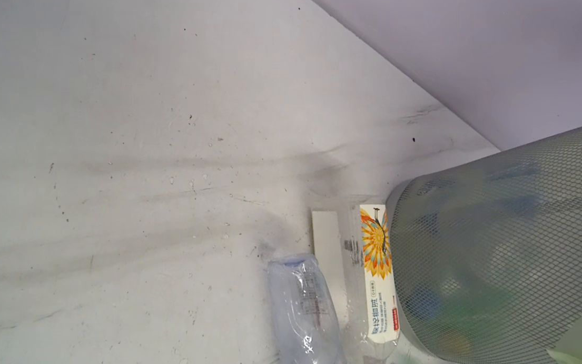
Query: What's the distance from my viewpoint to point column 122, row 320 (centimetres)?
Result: 24.7 cm
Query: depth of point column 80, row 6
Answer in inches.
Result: 10.7 in
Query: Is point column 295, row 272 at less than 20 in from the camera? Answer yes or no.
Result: Yes
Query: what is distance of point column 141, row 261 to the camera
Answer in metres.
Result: 0.265 m
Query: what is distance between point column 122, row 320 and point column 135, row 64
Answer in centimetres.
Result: 20.2 cm
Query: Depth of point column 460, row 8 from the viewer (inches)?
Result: 19.9 in
